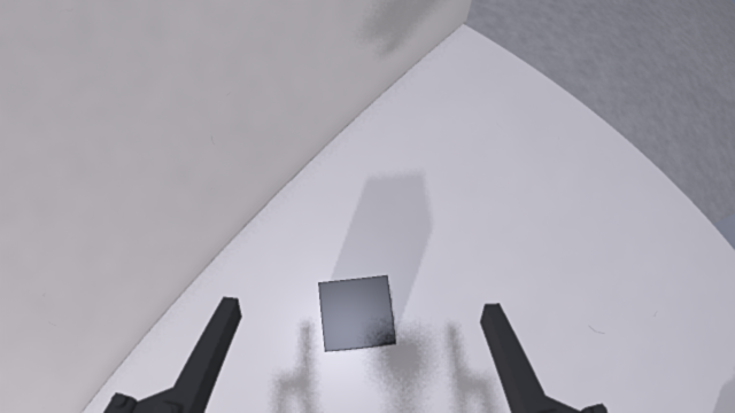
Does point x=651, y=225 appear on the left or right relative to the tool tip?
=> Easy: right.
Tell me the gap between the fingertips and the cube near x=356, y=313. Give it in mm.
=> Estimated at 88 millimetres.
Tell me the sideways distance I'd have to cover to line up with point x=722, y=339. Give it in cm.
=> 35.6 centimetres right to line up with point x=722, y=339.
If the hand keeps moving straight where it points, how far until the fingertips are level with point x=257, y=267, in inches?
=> About 4.8 inches.
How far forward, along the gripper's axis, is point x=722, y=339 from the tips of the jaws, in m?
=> That'd be 0.054 metres.
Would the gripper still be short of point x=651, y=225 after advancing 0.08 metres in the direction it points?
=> Yes
